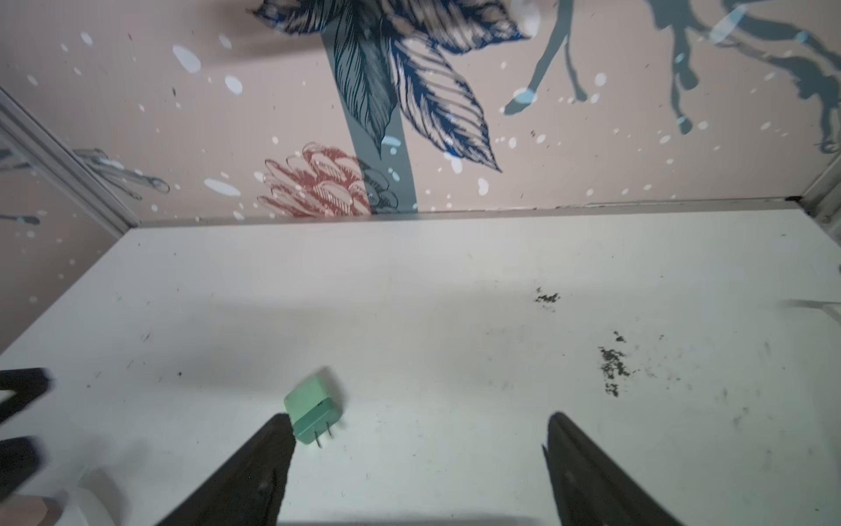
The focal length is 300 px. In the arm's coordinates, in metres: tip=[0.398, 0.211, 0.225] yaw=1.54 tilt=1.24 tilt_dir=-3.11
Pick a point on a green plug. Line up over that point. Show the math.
Green plug: pixel (313, 411)
Going straight down, the gripper lands at: (459, 510)
Offset right in the image ≈ -0.130 m
Offset up in the image ≈ 0.069 m
Image right, in the arm's axes = (cos(yaw), sin(yaw)) = (cos(1.54), sin(1.54)) = (0.031, 1.000)
Image up, in the arm's axes = (-sin(yaw), cos(yaw)) = (-1.000, 0.031)
Move = offset right × image right + offset up × image up = -0.130 × (0.031, 1.000) + 0.069 × (-1.000, 0.031) = (-0.073, -0.128) m
Target = tip + move = (0.398, 0.211) + (-0.073, -0.128) = (0.325, 0.083) m
Distance to move = √((-0.073)² + (-0.128)²) = 0.147 m
Lined up already (within 0.02 m)? 0.147 ≥ 0.02, so no
